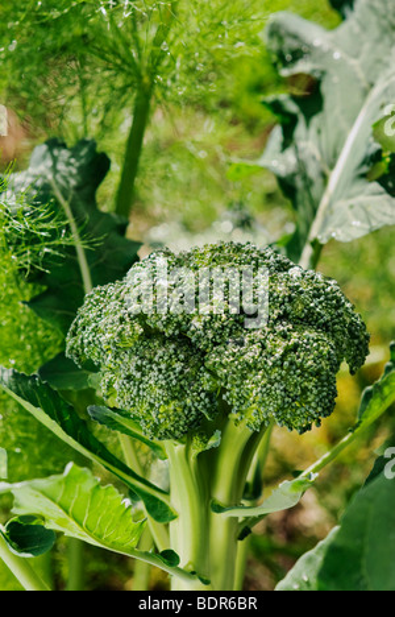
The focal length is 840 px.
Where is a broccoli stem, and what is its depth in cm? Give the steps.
Location: (195, 510)
Endpoints: (199, 589), (225, 418)
Size in the image = √((225 - 199)² + (589 - 418)²) = 173 px
Real size ≈ 9.0 cm
Depth = focal length × real size / size in the image = 840 × 9.0 / 173 = 43.7 cm
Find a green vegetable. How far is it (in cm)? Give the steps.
Location: (217, 375)
Endpoints: (188, 588), (233, 245)
Size in the image = √((233 - 188)² + (588 - 245)²) = 346 px
Real size ≈ 16.9 cm
Depth = focal length × real size / size in the image = 840 × 16.9 / 346 = 41.0 cm
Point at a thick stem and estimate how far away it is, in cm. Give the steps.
Location: (229, 496)
Endpoints: (219, 589), (240, 423)
Size in the image = √((240 - 219)² + (589 - 423)²) = 167 px
Real size ≈ 8.7 cm
Depth = focal length × real size / size in the image = 840 × 8.7 / 167 = 43.8 cm
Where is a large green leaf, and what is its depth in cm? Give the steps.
Location: (92, 226)
Endpoints: (63, 144), (66, 331)
Size in the image = √((66 - 63)² + (331 - 144)²) = 187 px
Real size ≈ 11.5 cm
Depth = focal length × real size / size in the image = 840 × 11.5 / 187 = 51.7 cm
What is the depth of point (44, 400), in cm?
42.9
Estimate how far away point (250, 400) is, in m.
0.394
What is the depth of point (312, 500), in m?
0.670
